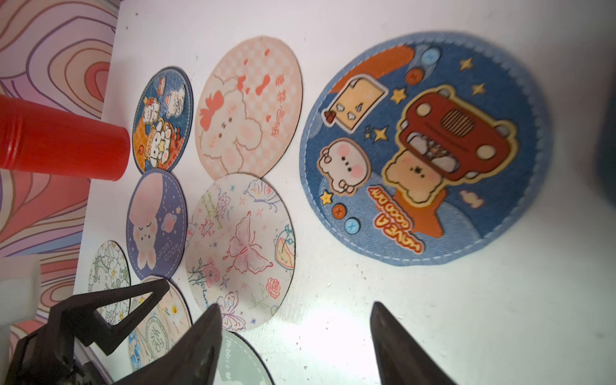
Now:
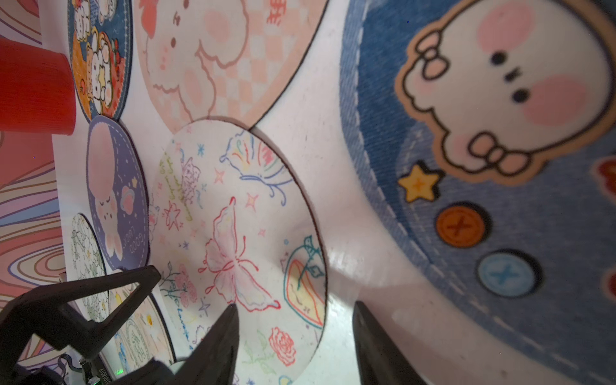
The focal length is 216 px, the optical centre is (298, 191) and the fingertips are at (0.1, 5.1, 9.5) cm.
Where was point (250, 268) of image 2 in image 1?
[257, 248]
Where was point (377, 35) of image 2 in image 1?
[311, 146]
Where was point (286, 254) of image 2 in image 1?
[276, 236]
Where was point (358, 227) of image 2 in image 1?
[307, 218]
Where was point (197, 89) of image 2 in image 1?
[232, 158]
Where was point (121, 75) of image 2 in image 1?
[179, 146]
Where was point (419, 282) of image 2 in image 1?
[328, 235]
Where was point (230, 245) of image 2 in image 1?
[245, 238]
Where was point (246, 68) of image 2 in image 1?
[260, 152]
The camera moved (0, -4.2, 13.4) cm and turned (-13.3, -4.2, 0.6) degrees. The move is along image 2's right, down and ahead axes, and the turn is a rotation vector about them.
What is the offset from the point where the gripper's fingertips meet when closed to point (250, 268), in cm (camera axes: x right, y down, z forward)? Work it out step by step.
In image 1: (257, 248)
Lens distortion: small
Without the rotation = (257, 248) rotated by (13.3, 4.2, -0.6) degrees = (275, 197)
Disparity in y = 197 - 268 = -71 px
Pixels from centre = 197 - 191 = 6 px
Depth = (focal length * move down - pixels from centre * move ahead) / disparity = (216 * (-4.2) - 6 * 13.4) / (-71) = (-907.2 - 80.4) / (-71) = -987.6 / (-71) = 13.9 cm
Right of the camera ≈ -3.0 cm
Down from the camera ≈ 4.6 cm
From the fingertips = (right, down, depth) - fingertips = (-3.0, 4.6, 13.9) - (0.1, 5.1, 9.5) = (-3.1, -0.5, 4.4) cm
Between the fingers? no
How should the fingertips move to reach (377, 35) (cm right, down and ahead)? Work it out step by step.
In image 1: (311, 146)
Lens distortion: small
Without the rotation = (311, 146) rotated by (13.3, 4.2, -0.6) degrees = (328, 89)
Disparity in y = 89 - 35 = 54 px
Pixels from centre = 89 - 191 = -102 px
Depth = (focal length * move down - pixels from centre * move ahead) / disparity = (216 * (-4.2) - (-102) * 13.4) / 54 = (-907.2 - (-1366.8)) / 54 = 459.6 / 54 = 8.5 cm
Right of the camera ≈ 3.2 cm
Down from the camera ≈ -5.8 cm
From the fingertips = (right, down, depth) - fingertips = (3.2, -5.8, 8.5) - (0.1, 5.1, 9.5) = (3.1, -10.9, -1.0) cm
Between the fingers? no
